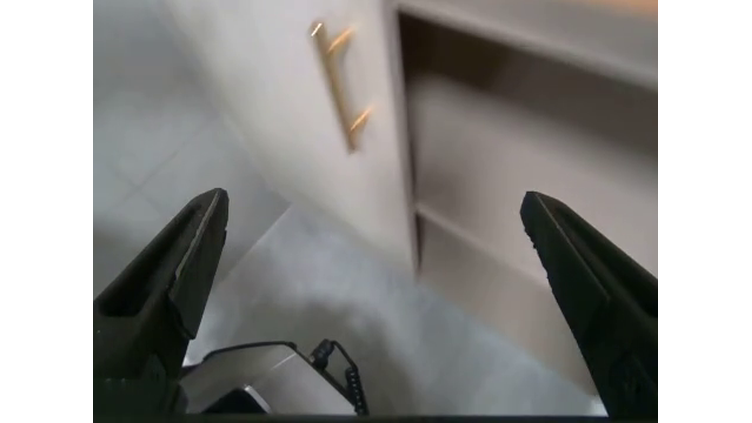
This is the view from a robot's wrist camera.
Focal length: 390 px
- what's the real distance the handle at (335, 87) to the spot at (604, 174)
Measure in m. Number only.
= 0.301
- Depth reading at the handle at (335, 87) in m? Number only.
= 0.366
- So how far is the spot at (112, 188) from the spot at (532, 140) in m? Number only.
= 0.646
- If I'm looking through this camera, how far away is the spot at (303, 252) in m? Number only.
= 0.952
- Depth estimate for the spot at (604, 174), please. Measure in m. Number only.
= 0.430
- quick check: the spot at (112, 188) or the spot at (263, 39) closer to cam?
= spot at (263, 39)
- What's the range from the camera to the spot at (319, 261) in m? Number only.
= 0.935
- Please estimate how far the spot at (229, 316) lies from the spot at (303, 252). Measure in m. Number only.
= 0.238
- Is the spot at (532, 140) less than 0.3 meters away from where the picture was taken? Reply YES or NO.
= NO
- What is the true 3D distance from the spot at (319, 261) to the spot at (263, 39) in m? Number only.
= 0.614
